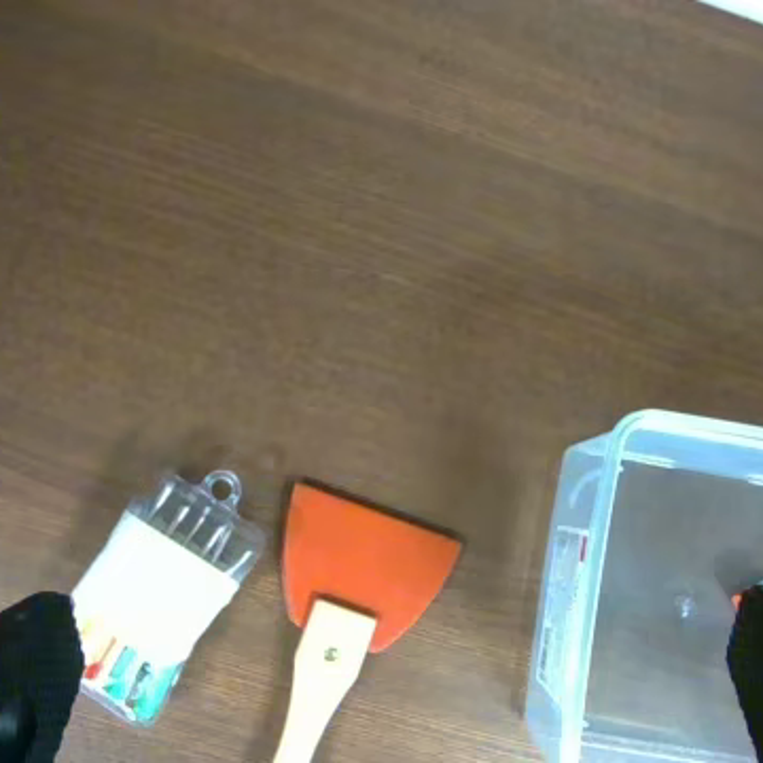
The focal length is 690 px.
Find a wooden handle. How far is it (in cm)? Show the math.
Position in the image: (335, 639)
Edges: (293, 678), (342, 696)
Size in pixels = sqrt((342 - 293)^2 + (696 - 678)^2) = 52 px
True size ≈ 2.7 cm
Depth = focal length * true size / size in pixels = 690 * 2.7 / 52 = 35.8 cm
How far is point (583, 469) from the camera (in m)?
0.362
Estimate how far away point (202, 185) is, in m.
0.399
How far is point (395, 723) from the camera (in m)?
0.368
